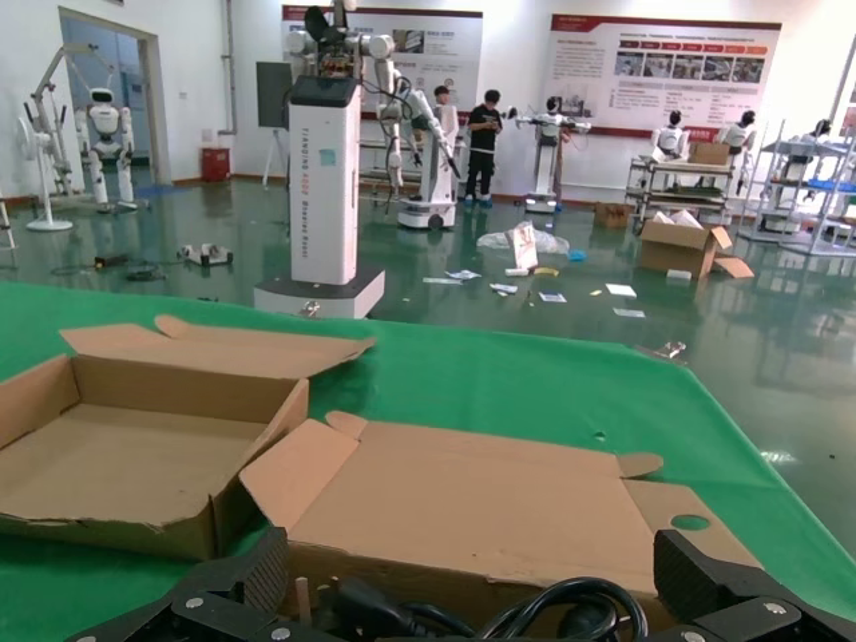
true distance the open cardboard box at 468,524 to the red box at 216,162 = 761.9 cm
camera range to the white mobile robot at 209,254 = 404.6 cm
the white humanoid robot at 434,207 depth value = 555.4 cm
